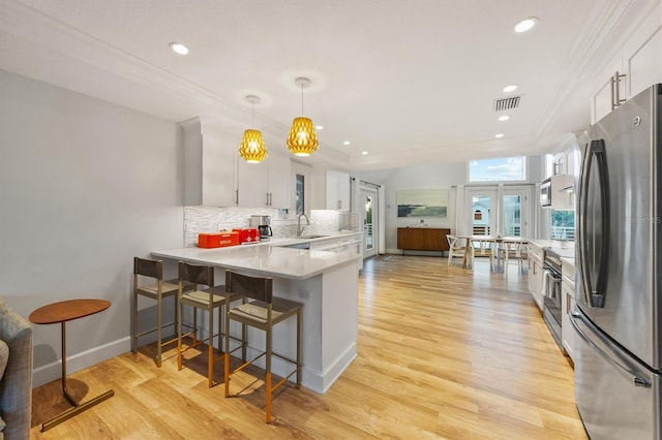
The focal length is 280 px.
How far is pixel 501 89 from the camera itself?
108 inches

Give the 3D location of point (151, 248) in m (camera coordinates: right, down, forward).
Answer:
(-1.81, 0.29, 2.81)

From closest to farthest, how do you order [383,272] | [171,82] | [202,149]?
1. [171,82]
2. [202,149]
3. [383,272]

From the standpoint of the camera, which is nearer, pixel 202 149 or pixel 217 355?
pixel 217 355

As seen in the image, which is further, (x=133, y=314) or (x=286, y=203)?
(x=286, y=203)

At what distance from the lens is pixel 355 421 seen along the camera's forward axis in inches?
68.2

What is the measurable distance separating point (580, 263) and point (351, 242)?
4405 mm

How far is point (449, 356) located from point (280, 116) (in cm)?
317

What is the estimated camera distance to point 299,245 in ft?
13.5

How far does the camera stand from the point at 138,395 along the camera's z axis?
1.98 m

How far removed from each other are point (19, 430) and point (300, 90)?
9.40 feet

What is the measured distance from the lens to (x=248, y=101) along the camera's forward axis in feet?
9.77

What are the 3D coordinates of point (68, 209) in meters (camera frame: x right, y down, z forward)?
(-2.12, -0.09, 2.25)

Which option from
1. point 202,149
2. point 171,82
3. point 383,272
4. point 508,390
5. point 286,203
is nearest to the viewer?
point 508,390

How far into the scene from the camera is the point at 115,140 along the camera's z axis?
8.30ft

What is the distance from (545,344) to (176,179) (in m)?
4.19

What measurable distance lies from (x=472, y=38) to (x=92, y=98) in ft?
10.1

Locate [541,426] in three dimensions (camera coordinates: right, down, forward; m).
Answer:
(1.29, 1.26, 1.70)

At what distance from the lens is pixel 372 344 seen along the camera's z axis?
9.09ft

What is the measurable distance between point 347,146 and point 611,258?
4030 mm

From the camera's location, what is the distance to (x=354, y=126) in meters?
3.85

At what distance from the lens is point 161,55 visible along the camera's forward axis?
6.95ft

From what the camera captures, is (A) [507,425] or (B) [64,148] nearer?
(A) [507,425]
